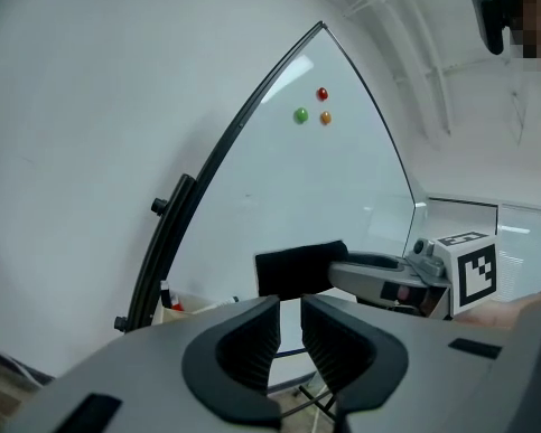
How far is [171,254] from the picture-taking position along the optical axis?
227 mm

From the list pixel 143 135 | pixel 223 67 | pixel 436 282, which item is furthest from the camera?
pixel 223 67

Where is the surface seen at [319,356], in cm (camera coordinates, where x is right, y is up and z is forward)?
(2.9, -8.9, 8.5)

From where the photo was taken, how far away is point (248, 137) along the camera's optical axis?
0.268m

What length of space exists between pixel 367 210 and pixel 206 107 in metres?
0.541

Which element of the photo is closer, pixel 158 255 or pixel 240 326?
pixel 240 326

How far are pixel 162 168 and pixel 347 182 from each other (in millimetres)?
426

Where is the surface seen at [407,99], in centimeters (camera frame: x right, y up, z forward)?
(172.0, 153.6, 150.1)

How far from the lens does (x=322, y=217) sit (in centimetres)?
39.2

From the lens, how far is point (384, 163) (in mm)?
560

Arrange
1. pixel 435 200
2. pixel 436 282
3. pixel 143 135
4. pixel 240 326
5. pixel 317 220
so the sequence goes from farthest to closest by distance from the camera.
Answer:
1. pixel 435 200
2. pixel 317 220
3. pixel 143 135
4. pixel 436 282
5. pixel 240 326

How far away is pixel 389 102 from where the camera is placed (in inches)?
51.87

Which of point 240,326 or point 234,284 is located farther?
point 234,284

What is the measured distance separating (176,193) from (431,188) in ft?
8.401

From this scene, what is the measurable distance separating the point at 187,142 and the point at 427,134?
2930mm

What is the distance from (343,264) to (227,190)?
0.198 m

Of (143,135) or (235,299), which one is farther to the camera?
(235,299)

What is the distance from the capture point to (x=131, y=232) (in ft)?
0.680

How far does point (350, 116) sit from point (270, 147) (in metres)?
0.298

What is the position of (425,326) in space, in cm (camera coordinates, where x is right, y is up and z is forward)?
(7.0, -5.2, 5.1)

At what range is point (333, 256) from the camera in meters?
0.175

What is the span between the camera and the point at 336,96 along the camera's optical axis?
369 mm

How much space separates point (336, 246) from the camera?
179 millimetres
